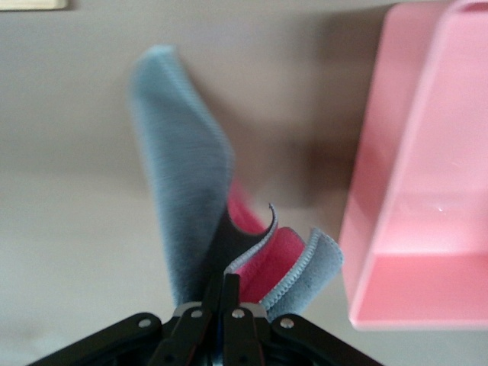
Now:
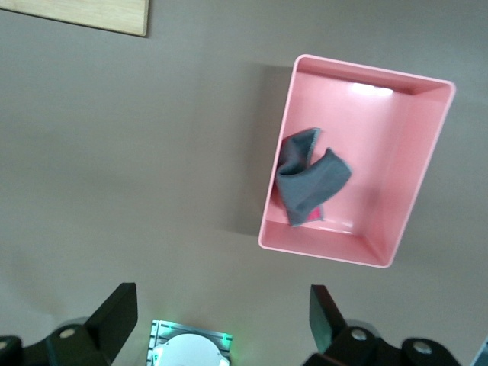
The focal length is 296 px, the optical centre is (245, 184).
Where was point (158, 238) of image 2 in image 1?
hidden
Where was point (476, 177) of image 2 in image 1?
out of view
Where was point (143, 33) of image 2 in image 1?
[59, 6]
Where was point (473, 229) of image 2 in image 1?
out of view
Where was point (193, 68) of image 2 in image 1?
[181, 53]
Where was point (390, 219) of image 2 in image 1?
out of view
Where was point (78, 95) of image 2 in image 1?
[1, 142]
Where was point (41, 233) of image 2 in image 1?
[45, 309]
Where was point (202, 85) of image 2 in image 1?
[206, 82]
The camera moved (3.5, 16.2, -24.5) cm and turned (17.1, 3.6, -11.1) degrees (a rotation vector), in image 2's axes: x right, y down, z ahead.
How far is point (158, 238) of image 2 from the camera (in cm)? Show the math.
Same point in image 1: hidden, so can't triangulate
Depth ≈ 63.2 cm
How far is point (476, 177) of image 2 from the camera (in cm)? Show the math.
Same point in image 1: out of view, so can't triangulate
Depth ≈ 56.8 cm
